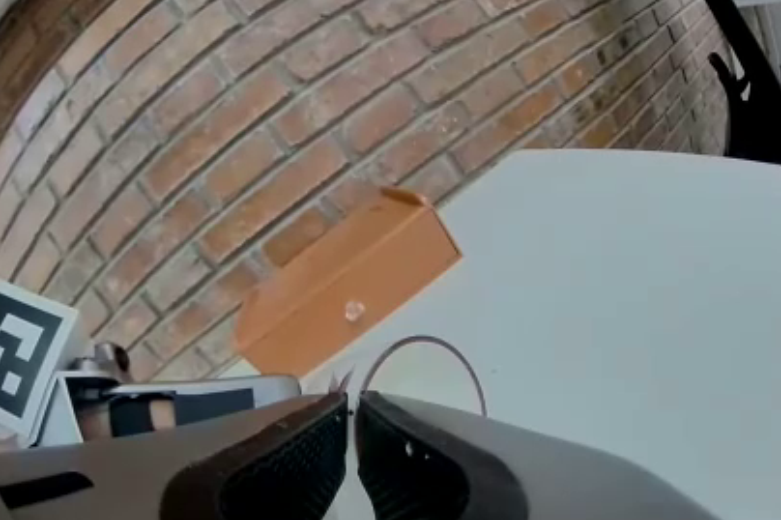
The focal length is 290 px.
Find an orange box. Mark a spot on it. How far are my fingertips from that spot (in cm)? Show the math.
Where the fingertips would meet: at (330, 389), depth ≈ 10.7 cm
Orange box: at (350, 283), depth ≈ 27.6 cm
Forward = object depth - fingertip depth = 27.6 - 10.7 = 16.9 cm
Right of the fingertips ≈ 1.0 cm
Down from the fingertips ≈ -2.4 cm
Straight-line distance = √(forward² + right² + down²) = √(16.9² + 1.0² + (-2.4)²) = 17.1 cm
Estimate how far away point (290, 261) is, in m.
0.406
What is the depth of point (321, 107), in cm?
36.0
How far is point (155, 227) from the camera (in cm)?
36.5
